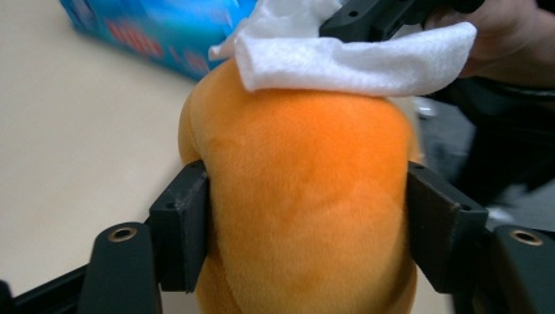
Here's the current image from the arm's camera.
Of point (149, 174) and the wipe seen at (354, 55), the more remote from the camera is point (149, 174).
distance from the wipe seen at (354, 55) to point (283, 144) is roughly 0.05 metres
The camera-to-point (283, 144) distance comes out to 0.09 metres.
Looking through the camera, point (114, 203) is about 0.19 metres away.
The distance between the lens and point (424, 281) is 0.19 metres.
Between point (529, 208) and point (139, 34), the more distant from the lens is point (529, 208).
